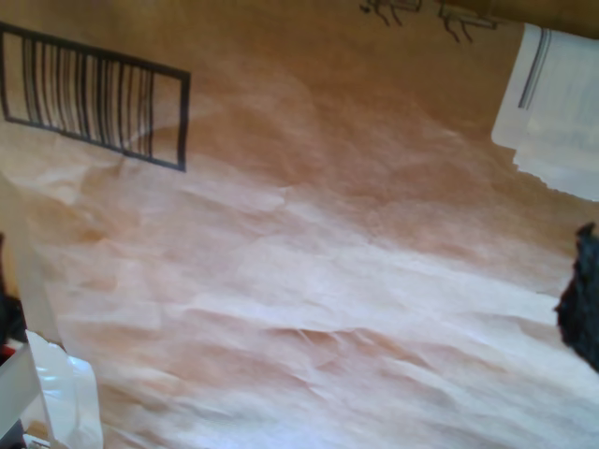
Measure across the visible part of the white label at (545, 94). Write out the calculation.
Real size ≈ 4.6 cm
Endpoints: (545, 30), (545, 182)
Size in pixels = 182 - 30 = 152 px
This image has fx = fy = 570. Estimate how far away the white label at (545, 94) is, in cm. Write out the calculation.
Depth = focal length * real size / size in pixels = 570 * 4.6 / 152 = 17.2 cm
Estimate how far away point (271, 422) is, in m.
0.328
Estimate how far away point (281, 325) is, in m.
0.278
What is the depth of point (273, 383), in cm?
30.8
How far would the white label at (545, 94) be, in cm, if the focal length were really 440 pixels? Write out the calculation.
Depth = focal length * real size / size in pixels = 440 * 4.6 / 152 = 13.3 cm
